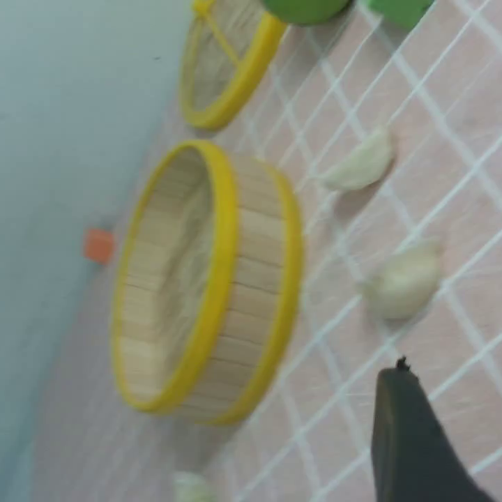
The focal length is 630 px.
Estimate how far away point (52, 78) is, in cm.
77.3
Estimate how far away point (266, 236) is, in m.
0.425
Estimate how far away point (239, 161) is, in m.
0.467
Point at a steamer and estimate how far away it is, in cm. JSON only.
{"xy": [254, 279], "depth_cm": 41.5}
